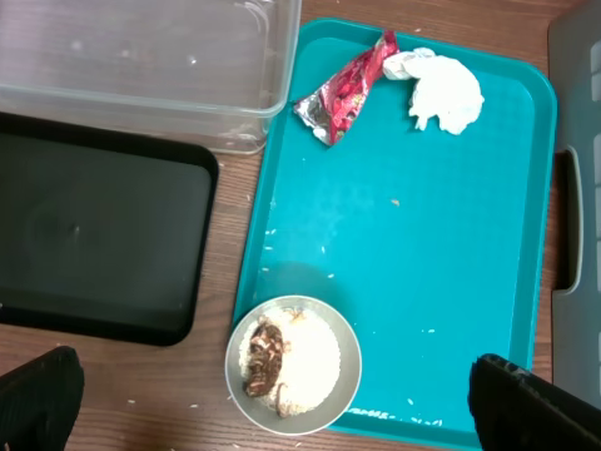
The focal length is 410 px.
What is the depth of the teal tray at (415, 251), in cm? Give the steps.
Physical span ≈ 30.7 cm
Edges: (253, 210), (542, 262)
Span in pixels = sqrt((542 - 253)^2 + (262 - 210)^2) = 294 px
Depth = focal length * physical span / span in pixels = 410 * 30.7 / 294 = 42.8 cm
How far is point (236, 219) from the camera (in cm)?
41.0
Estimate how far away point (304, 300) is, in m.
0.39
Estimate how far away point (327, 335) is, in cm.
38.8
